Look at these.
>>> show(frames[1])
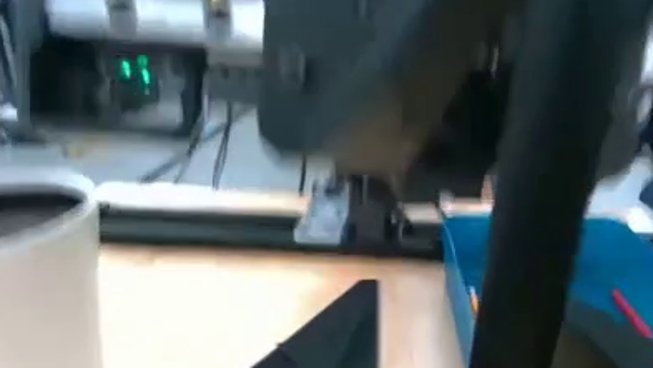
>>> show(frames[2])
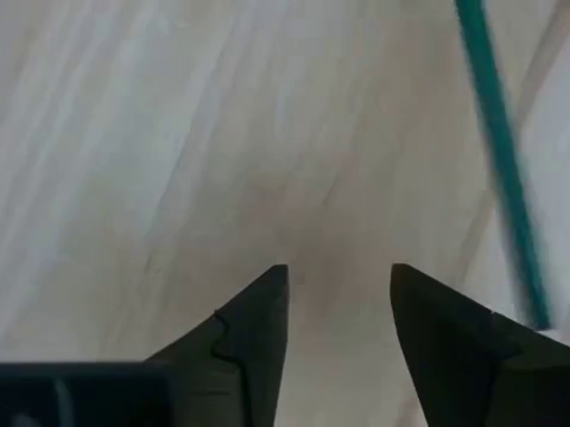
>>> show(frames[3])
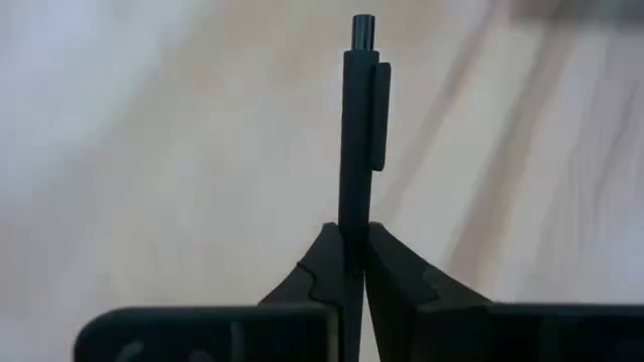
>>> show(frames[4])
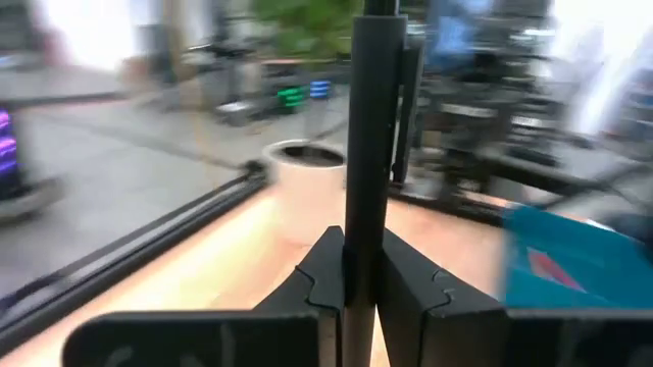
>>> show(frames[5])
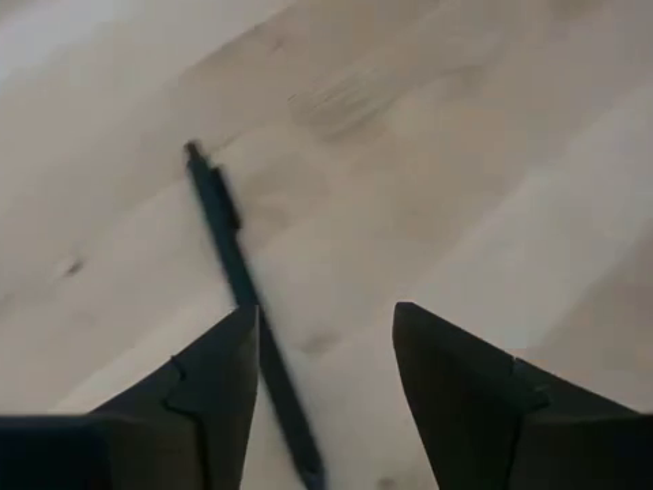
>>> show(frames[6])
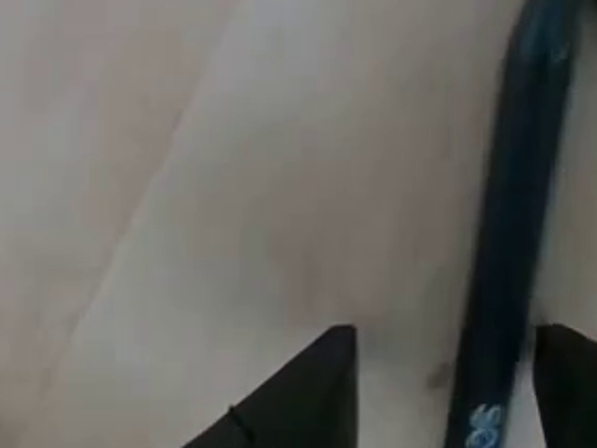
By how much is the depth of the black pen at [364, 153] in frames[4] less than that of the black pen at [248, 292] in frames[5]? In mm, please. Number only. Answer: 94
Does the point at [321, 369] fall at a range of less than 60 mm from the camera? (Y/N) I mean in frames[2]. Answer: N
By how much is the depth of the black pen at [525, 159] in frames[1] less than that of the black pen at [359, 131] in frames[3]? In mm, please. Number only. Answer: 41
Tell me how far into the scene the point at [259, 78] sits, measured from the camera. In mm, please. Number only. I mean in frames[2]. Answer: 119
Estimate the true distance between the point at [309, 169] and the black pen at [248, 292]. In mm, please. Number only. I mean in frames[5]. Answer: 60
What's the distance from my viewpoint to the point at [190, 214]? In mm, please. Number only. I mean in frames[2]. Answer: 117
